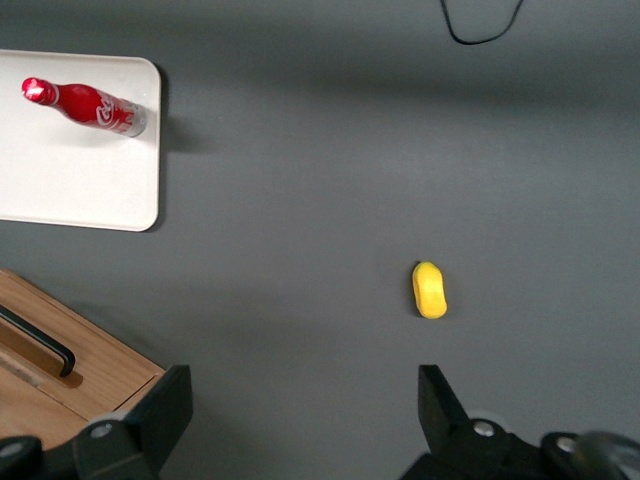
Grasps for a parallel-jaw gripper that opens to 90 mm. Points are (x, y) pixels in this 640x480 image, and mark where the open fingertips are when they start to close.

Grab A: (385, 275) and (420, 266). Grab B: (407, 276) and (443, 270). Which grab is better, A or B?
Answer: B

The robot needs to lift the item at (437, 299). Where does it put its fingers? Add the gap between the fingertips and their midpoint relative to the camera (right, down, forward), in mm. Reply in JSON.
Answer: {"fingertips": [[406, 290], [446, 286]], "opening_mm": 60, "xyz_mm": [154, 73, 582]}

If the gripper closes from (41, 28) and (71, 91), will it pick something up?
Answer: No

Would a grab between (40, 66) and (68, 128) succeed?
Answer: Yes

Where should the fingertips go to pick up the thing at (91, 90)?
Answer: [[62, 122], [64, 73]]

